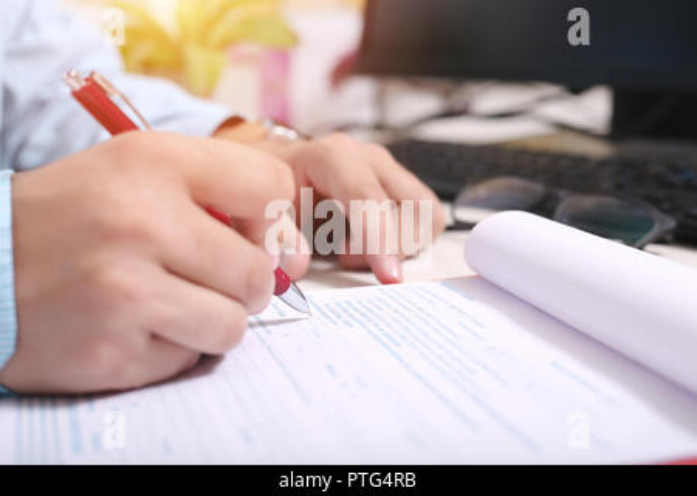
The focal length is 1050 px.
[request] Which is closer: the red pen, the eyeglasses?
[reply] red pen
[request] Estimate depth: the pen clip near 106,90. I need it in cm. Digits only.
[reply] 44.1
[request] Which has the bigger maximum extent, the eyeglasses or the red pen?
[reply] red pen
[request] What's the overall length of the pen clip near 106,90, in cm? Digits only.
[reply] 4.2
